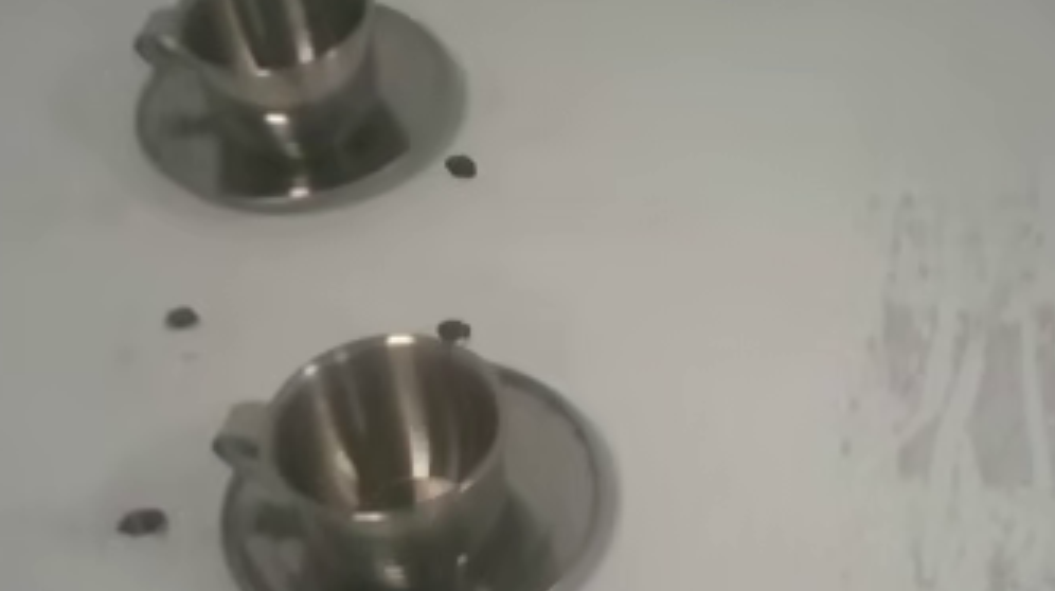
Would a ruler show the cup at pixel (376, 443) as wider than 32 millimeters?
Answer: yes
